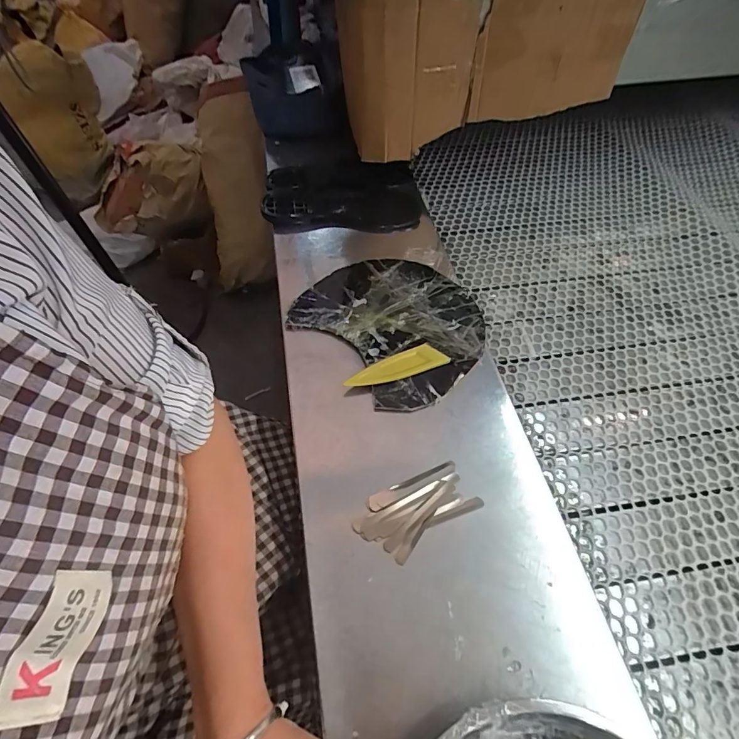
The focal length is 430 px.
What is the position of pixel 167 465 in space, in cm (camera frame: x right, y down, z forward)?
(-12.2, 5.8, 25.9)

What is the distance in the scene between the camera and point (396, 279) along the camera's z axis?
58.8 centimetres

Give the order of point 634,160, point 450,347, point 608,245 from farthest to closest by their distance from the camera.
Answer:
point 634,160 > point 608,245 > point 450,347

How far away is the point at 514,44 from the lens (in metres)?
0.622

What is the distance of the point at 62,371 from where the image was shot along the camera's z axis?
0.640 ft

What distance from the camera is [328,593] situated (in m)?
0.373

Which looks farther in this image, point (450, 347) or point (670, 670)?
point (450, 347)

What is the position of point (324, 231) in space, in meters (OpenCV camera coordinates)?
(-0.068, -0.210, 0.653)

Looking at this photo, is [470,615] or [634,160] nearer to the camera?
[470,615]

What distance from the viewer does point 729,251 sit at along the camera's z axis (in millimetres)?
667

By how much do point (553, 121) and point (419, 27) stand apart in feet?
1.374

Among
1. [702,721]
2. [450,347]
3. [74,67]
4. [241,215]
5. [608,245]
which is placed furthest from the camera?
[74,67]

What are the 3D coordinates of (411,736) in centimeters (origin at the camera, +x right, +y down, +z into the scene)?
(3.1, 27.4, 32.1)

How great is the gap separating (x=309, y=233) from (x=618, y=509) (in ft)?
1.759

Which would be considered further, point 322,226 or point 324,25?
point 324,25

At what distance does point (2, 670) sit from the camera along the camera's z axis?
0.598ft

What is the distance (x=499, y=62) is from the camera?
620mm

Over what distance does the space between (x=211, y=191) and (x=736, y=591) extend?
169.6 cm

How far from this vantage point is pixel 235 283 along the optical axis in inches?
64.00

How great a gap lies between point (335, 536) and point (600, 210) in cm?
69.8

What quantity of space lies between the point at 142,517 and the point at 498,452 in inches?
13.55

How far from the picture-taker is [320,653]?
0.348m

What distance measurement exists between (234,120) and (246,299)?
0.600m
